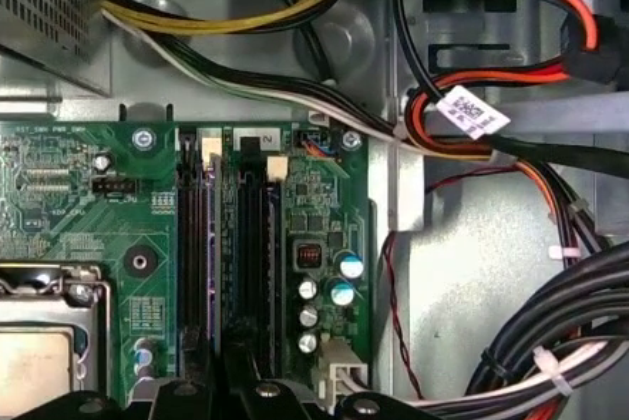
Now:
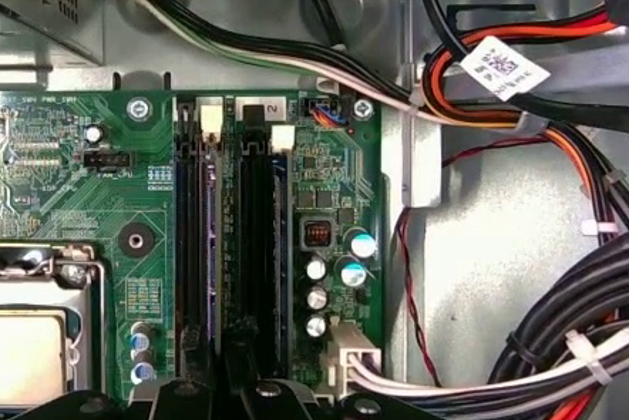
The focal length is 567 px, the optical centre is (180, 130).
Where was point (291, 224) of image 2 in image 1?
[284, 246]
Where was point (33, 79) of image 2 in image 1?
[44, 109]
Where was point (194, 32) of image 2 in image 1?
[195, 68]
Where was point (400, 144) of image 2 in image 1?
[386, 172]
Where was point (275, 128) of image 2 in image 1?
[270, 159]
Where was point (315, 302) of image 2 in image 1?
[306, 320]
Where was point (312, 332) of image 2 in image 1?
[304, 348]
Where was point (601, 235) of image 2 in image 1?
[565, 259]
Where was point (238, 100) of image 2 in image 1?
[235, 131]
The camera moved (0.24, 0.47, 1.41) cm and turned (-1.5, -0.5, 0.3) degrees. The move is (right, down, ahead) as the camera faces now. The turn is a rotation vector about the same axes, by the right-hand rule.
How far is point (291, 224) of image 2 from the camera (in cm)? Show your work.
Match in image 1: (284, 246)
Lens distortion: small
Without the rotation = (284, 246) rotated by (1.5, 0.5, -0.3) degrees = (289, 230)
Shift in y = 230 - 224 = 6 px, too small to triangulate
Estimated depth ≈ 17.3 cm
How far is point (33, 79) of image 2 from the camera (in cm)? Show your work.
Match in image 1: (44, 109)
Lens distortion: small
Without the rotation = (44, 109) rotated by (1.5, 0.5, -0.3) degrees = (49, 95)
Shift in x = 49 - 33 = 16 px
Pixels from centre = 49 - 180 = -131 px
Depth = (focal length * move right - pixels from centre * move ahead) / shift = (567 * 0.24 - (-131) * 1.41) / 16 = (136.08 - (-184.71)) / 16 = 320.79 / 16 = 20.0 cm
